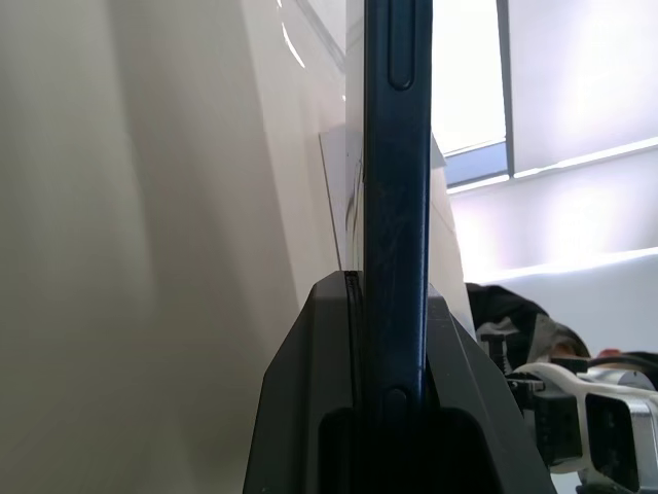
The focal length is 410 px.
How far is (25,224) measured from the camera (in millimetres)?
74

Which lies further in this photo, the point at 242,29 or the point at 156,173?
the point at 242,29

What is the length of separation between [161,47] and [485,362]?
0.12m

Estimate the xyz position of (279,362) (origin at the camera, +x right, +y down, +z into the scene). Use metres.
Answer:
(-0.009, 0.019, 0.069)

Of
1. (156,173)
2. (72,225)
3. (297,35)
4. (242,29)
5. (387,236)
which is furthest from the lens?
(297,35)

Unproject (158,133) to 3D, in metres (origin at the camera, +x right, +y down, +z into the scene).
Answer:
(-0.047, -0.031, 0.109)

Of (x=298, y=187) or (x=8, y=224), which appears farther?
(x=298, y=187)

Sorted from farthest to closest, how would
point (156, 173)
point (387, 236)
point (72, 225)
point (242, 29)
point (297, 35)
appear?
point (297, 35)
point (242, 29)
point (156, 173)
point (72, 225)
point (387, 236)

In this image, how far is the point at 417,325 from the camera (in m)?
0.06

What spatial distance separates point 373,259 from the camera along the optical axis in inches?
2.39

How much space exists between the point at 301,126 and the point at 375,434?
0.17 metres

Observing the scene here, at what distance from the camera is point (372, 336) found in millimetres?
61

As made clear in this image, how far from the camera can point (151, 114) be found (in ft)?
0.35

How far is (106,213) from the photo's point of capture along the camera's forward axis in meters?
0.09

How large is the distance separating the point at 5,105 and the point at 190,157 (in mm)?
49

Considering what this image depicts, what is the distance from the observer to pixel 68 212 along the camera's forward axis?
8.2 centimetres

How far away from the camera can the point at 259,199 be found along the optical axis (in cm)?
15.0

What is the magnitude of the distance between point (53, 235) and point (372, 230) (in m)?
0.06

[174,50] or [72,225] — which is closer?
[72,225]

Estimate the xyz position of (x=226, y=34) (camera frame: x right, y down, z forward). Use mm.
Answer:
(-39, -81, 150)

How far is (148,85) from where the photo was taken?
0.11m

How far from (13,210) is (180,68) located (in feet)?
0.23

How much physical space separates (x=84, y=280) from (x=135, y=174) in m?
0.03
